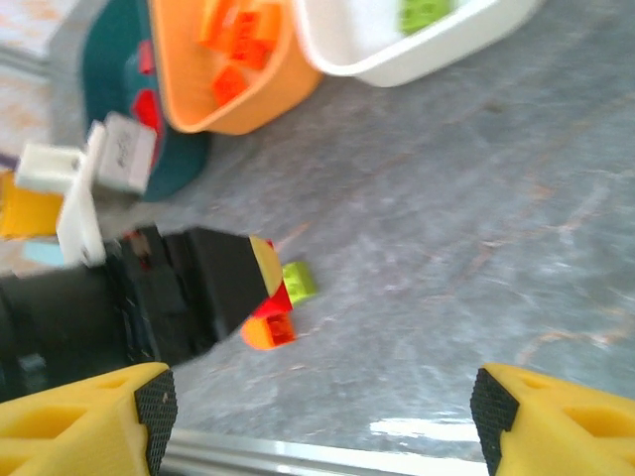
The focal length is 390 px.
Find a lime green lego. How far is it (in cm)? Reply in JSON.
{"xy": [296, 275], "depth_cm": 33.2}
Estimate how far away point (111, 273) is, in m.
0.176
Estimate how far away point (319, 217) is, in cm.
34.1
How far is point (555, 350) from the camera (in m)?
0.232
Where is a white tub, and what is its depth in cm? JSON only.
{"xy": [349, 37], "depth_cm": 31.6}
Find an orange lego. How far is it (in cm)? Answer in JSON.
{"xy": [228, 84], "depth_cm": 39.6}
